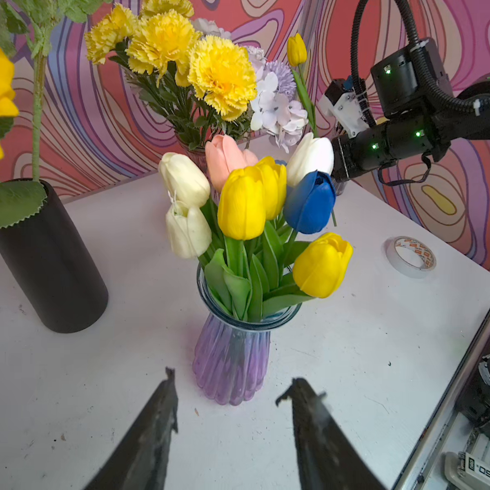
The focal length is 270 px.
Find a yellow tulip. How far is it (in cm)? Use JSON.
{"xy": [321, 262], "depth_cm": 17.1}
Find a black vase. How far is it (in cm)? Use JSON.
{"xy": [41, 246], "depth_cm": 30.6}
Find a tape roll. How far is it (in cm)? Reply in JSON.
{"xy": [411, 257], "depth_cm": 58.8}
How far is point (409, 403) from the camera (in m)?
0.408
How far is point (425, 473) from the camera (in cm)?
35.4
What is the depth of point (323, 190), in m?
0.179
